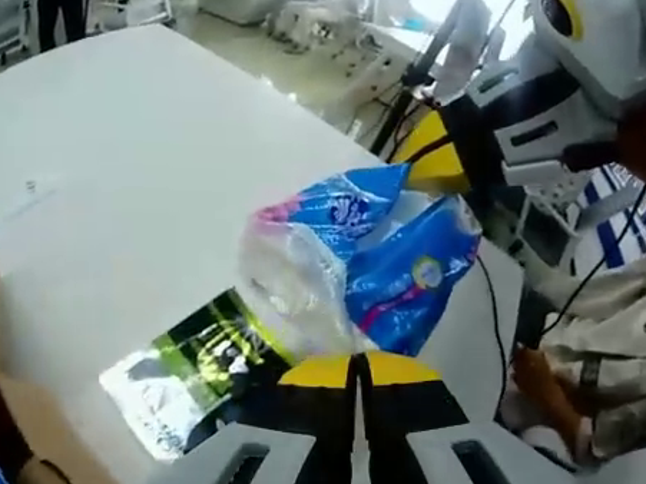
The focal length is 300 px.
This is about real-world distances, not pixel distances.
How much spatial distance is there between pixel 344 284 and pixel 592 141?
133mm

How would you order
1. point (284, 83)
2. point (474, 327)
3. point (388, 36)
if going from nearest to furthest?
point (474, 327)
point (388, 36)
point (284, 83)

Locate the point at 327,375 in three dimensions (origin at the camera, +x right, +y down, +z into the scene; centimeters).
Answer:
(0.0, 4.3, 9.0)

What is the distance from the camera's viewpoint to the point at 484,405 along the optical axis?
0.271 m

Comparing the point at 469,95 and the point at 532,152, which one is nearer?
the point at 532,152

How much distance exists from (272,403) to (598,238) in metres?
2.728

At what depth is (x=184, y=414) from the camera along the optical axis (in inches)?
7.81

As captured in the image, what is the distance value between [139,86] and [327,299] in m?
0.563

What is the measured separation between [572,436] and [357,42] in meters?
3.536

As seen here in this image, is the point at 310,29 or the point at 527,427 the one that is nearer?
the point at 527,427

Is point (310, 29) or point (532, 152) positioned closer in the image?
point (532, 152)

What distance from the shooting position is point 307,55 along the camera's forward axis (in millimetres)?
2862

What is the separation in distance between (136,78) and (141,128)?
19.1cm

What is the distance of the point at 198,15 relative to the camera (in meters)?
2.922

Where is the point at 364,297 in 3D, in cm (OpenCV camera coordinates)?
(1.7, 2.3, 12.5)

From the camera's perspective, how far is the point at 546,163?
109mm

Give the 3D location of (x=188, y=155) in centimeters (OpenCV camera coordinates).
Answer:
(-18.7, -11.3, 37.3)

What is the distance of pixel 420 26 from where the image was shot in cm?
293.1

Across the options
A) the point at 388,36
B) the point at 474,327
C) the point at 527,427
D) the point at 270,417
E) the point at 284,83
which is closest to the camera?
the point at 270,417

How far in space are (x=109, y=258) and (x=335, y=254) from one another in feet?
0.856

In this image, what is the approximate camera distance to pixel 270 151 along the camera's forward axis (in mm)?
430

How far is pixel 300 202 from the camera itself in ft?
0.432

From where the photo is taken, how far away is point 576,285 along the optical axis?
624 mm
